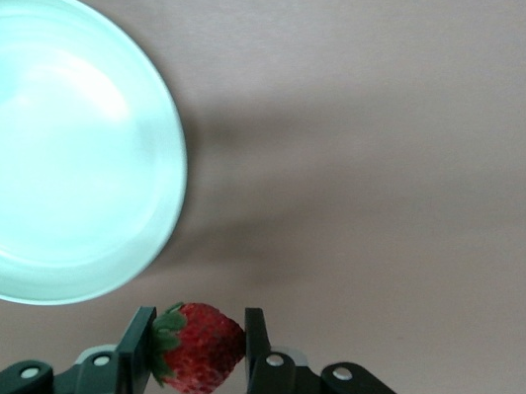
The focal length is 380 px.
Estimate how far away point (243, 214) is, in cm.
26.4
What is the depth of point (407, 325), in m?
0.284
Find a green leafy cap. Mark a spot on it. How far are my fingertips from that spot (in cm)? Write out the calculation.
Where the fingertips would meet: at (198, 328), depth ≈ 16.4 cm
Green leafy cap: at (165, 339), depth ≈ 13.7 cm
Forward = object depth - fingertip depth = 13.7 - 16.4 = -2.7 cm
Right of the fingertips ≈ -1.0 cm
Down from the fingertips ≈ -0.7 cm
Straight-line distance = sqrt(forward^2 + right^2 + down^2) = sqrt((-2.7)^2 + (-1.0)^2 + (-0.7)^2) = 3.0 cm
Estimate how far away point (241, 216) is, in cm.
26.5
